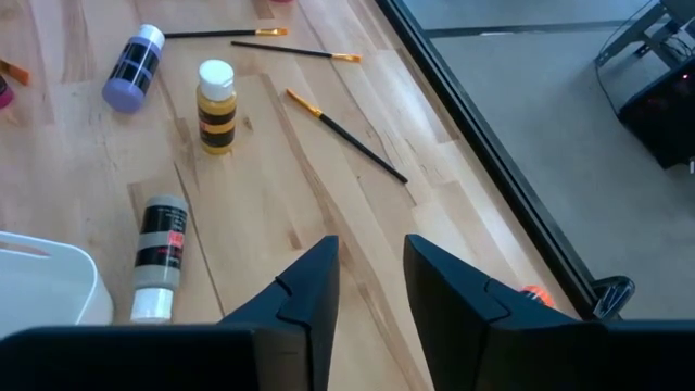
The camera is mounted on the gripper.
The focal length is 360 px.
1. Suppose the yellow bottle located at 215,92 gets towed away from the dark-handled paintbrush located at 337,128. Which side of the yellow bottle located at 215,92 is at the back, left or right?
right
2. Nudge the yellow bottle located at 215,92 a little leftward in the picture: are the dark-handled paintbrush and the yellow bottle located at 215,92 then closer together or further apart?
further apart
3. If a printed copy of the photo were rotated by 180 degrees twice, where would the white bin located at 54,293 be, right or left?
left
